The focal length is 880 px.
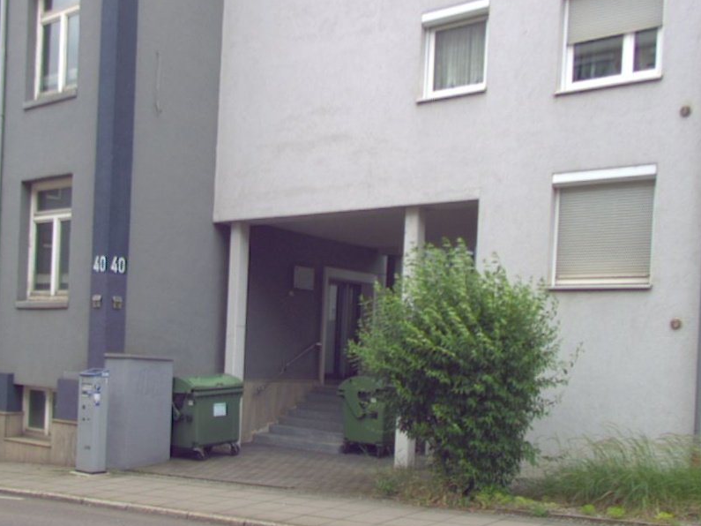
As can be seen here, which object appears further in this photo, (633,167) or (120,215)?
(120,215)

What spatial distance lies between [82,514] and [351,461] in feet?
20.3

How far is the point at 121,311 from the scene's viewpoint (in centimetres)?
1483

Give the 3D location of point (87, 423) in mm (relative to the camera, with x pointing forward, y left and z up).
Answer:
(13667, 4244, -2497)

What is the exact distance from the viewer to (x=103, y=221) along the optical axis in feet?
48.6

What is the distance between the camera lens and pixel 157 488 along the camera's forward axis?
12.4 metres

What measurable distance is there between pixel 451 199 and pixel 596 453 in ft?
14.1

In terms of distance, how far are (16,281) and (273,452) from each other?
5.88 metres

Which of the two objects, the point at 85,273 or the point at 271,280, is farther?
the point at 271,280

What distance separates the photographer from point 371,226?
17971 mm

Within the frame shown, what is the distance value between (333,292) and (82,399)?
8570 millimetres

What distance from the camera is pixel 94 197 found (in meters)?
15.1

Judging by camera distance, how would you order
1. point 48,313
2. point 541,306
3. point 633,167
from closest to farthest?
1. point 541,306
2. point 633,167
3. point 48,313

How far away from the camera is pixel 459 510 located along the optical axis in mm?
10443

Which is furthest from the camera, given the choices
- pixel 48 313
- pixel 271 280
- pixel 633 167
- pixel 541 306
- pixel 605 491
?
pixel 271 280

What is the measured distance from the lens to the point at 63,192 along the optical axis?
18.3 m

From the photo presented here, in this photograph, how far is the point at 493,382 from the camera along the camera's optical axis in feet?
34.4

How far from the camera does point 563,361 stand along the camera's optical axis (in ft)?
36.8

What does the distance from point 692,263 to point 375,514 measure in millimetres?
5316

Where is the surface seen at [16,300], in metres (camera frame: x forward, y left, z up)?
(16.31, 6.43, -0.67)

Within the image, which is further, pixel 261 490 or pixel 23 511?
pixel 261 490

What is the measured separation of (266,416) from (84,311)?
4.70m

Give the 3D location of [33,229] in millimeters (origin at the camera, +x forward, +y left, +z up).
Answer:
(16566, 6134, 658)
